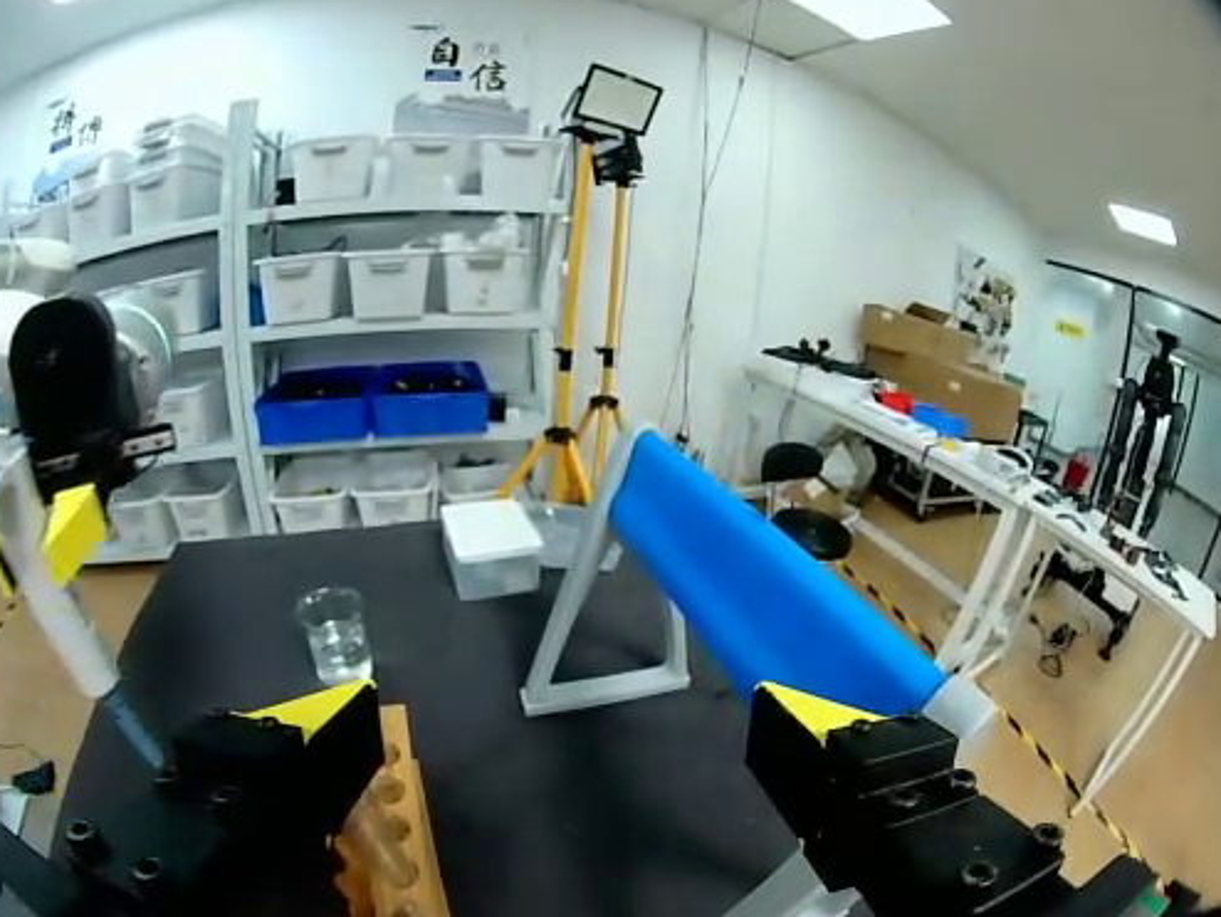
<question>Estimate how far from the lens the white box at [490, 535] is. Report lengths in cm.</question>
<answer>62.2</answer>
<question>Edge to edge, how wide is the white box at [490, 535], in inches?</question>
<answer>4.4</answer>
